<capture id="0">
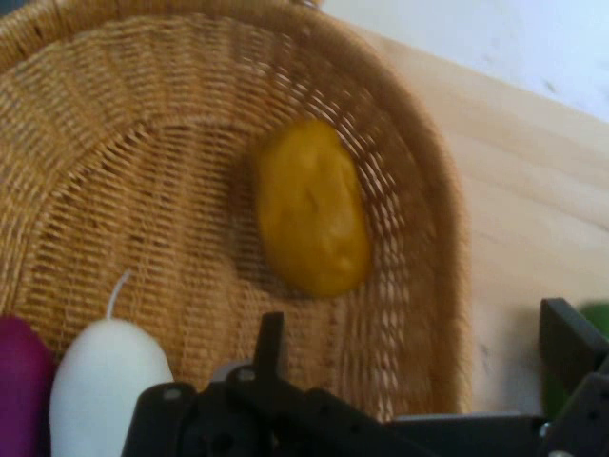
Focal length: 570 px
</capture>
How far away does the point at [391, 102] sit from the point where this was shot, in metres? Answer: 0.290 m
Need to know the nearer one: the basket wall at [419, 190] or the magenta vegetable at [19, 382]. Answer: the magenta vegetable
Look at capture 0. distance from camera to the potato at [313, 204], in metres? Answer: 0.276 m
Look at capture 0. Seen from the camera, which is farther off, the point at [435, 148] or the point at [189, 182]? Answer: the point at [189, 182]
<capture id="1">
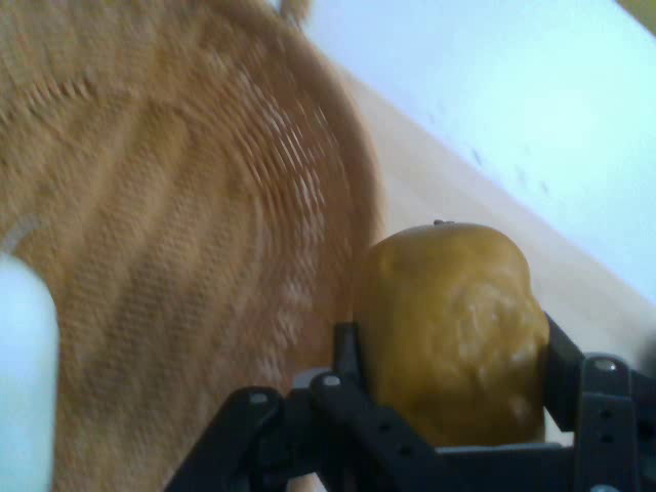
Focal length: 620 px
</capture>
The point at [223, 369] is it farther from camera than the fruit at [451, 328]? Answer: yes
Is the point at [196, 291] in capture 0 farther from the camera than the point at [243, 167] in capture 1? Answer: no
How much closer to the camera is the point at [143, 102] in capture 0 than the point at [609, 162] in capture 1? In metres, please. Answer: 0.141 m
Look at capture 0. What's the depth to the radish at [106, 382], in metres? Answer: 0.247 m
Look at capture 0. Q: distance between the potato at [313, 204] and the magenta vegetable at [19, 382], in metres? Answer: 0.151 m
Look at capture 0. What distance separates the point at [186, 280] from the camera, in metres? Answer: 0.313 m
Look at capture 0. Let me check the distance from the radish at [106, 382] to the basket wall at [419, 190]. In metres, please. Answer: 0.172 m
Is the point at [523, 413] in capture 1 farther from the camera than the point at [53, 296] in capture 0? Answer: no
